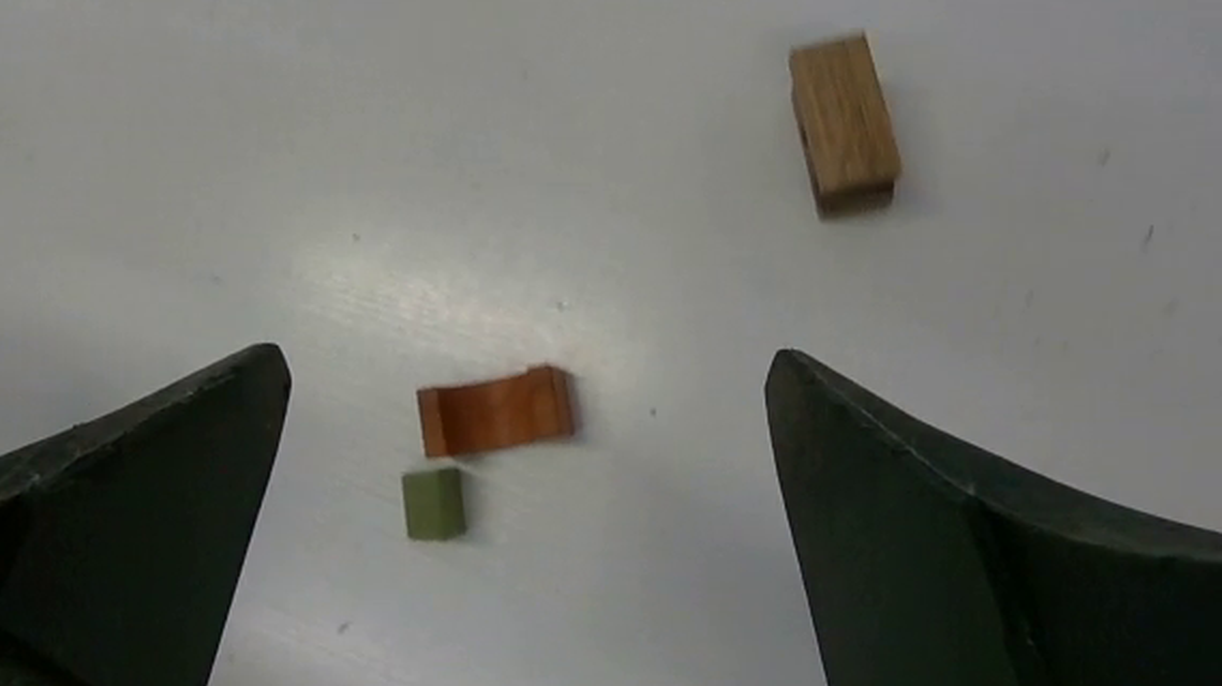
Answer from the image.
The small olive green block @ x=434, y=494 width? In centimeters, please.
=> 2.6 cm
please estimate depth for the small olive green block @ x=434, y=494
A: 36.2 cm B: 17.2 cm
=> A: 36.2 cm
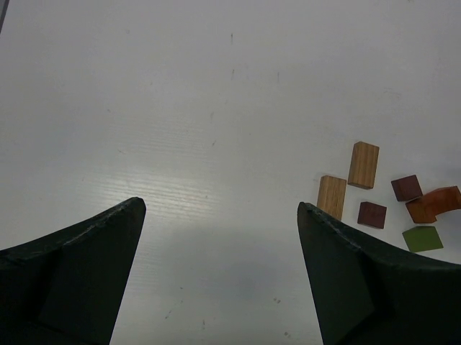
The tan wood block @ x=364, y=162 width?
A: 0.6 cm B: 1.9 cm C: 3.4 cm D: 1.0 cm
=> C: 3.4 cm
please estimate depth for the dark red block @ x=372, y=213
A: 36.4 cm B: 71.4 cm
=> A: 36.4 cm
